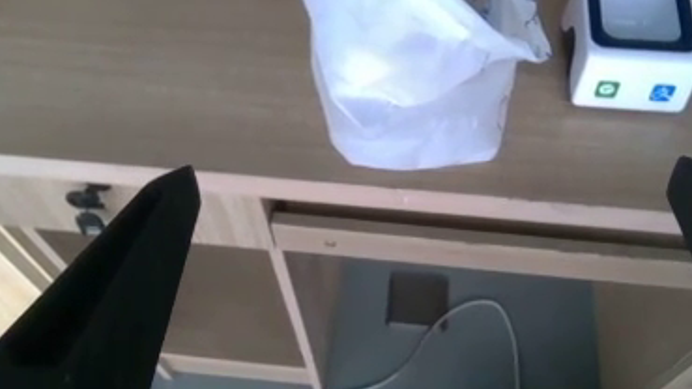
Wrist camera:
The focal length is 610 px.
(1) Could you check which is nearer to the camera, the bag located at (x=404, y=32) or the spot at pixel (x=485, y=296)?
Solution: the bag located at (x=404, y=32)
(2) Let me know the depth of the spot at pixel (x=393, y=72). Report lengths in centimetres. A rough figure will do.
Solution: 39 cm
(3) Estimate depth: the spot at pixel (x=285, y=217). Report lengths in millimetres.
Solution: 581 mm
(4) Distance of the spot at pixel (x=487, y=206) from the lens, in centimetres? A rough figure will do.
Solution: 48 cm
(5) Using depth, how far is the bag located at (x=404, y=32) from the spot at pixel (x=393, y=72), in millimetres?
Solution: 26 mm
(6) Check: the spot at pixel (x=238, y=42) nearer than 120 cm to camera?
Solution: yes
